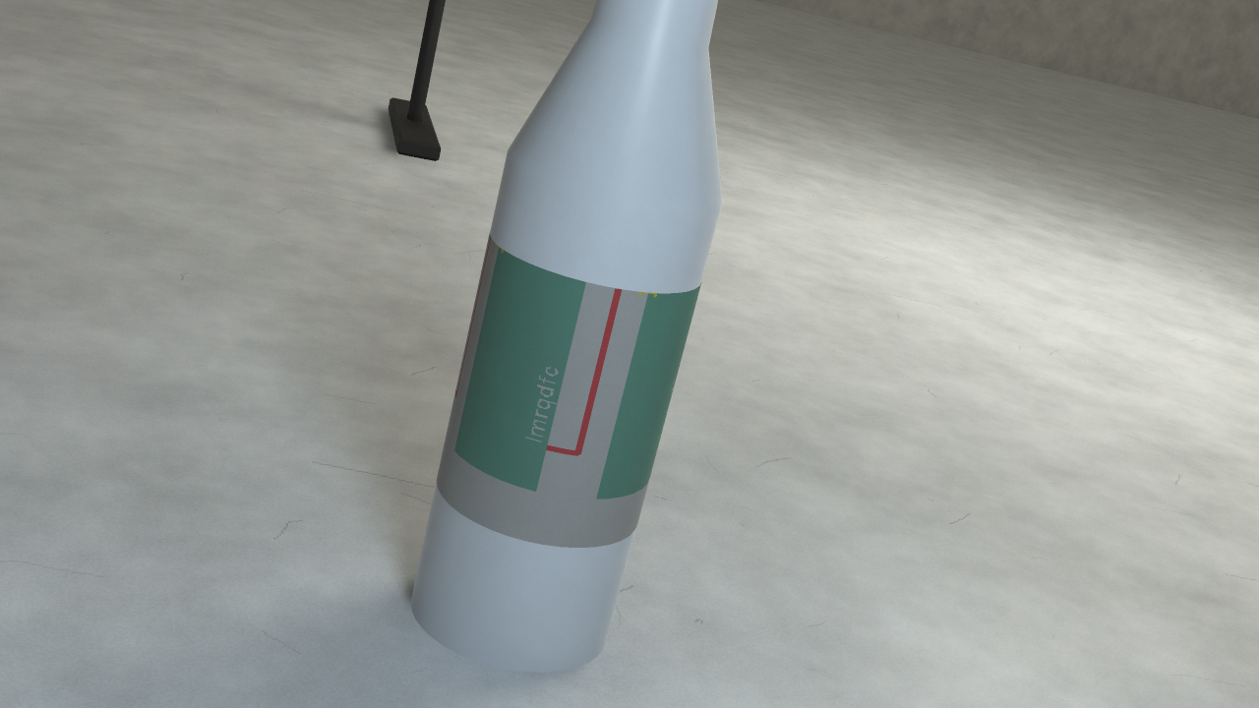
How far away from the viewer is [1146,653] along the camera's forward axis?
51.4 centimetres

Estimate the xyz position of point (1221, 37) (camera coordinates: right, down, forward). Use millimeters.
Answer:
(1888, -1009, 4558)

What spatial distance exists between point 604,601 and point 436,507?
0.181ft

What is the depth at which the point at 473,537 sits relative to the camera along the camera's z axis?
0.394 m

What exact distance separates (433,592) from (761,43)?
2.423m

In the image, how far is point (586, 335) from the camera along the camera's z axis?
371mm

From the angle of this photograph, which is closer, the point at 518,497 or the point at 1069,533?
the point at 518,497

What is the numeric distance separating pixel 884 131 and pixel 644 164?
1539 mm

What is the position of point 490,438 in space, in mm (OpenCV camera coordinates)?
(-38, 23, 386)

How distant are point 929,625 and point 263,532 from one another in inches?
8.91

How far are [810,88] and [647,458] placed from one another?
1.819 meters

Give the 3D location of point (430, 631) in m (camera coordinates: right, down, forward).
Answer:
(-0.057, 0.079, 0.408)

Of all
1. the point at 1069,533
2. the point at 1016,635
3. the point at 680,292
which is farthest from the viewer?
the point at 1069,533

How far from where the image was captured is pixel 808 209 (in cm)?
118.6

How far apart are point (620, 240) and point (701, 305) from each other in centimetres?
45.9

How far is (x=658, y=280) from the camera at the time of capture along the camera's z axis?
372 mm

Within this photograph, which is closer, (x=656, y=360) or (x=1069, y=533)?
(x=656, y=360)

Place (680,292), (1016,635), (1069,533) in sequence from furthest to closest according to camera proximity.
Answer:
(1069,533) > (1016,635) > (680,292)

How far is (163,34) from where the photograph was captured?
124.2cm

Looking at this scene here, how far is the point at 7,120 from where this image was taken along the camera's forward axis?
841mm

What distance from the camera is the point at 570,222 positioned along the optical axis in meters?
0.364

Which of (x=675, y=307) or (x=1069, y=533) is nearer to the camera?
(x=675, y=307)

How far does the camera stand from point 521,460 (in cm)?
38.3
